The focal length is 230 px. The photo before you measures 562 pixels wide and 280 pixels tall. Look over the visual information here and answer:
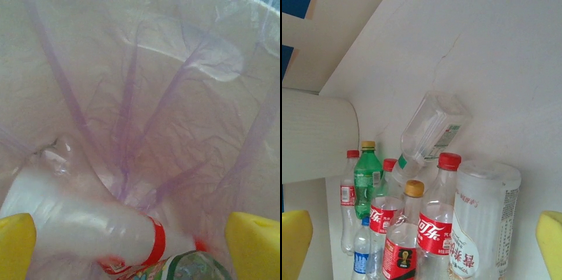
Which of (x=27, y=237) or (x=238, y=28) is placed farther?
(x=238, y=28)

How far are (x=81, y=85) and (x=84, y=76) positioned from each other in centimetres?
1.0

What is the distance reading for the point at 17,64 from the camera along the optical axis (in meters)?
0.14

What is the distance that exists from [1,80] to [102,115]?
0.10m

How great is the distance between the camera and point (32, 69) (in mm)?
154

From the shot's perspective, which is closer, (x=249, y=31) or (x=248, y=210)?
(x=249, y=31)

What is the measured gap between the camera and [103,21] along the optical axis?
145 millimetres

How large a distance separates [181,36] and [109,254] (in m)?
0.16

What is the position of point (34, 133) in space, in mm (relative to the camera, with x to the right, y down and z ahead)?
(-97, -6, 205)

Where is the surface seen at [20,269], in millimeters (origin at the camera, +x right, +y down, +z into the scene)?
(-44, 47, 81)

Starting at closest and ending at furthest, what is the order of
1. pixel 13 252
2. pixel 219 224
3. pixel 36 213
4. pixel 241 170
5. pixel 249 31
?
pixel 13 252
pixel 249 31
pixel 36 213
pixel 241 170
pixel 219 224

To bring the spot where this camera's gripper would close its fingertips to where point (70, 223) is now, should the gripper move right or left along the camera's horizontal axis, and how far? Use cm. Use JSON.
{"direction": "left", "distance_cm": 4.5}

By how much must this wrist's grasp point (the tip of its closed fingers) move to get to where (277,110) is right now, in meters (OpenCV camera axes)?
(0.085, -0.052, 0.046)

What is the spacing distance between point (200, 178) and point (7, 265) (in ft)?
0.63

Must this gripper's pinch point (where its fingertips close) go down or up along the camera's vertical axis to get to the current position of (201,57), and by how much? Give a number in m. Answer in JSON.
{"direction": "up", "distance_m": 0.089}

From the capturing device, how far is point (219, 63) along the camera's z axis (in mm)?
149

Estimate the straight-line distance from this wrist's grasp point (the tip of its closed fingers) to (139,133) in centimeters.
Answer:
15.9

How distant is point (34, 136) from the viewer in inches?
8.17

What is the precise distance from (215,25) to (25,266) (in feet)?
0.50

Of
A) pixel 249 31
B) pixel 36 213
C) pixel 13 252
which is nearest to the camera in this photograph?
pixel 13 252

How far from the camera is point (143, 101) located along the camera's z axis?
0.679 feet

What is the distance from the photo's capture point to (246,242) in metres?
0.08

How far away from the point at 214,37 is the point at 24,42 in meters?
0.12

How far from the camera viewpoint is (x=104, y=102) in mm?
207

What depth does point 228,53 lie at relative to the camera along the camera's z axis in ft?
0.46

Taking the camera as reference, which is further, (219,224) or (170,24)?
(219,224)

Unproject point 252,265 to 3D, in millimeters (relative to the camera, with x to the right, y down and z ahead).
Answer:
(38, 42, 78)
